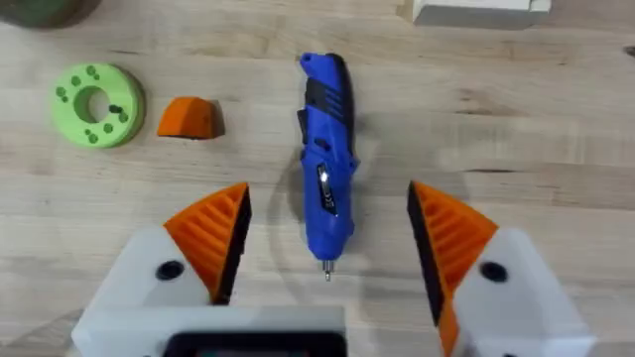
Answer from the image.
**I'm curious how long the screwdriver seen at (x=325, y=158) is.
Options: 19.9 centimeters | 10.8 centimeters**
19.9 centimeters

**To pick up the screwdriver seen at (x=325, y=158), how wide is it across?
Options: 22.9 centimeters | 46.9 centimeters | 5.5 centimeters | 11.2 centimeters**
5.5 centimeters

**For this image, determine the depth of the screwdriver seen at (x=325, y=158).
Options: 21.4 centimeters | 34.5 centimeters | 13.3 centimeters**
34.5 centimeters

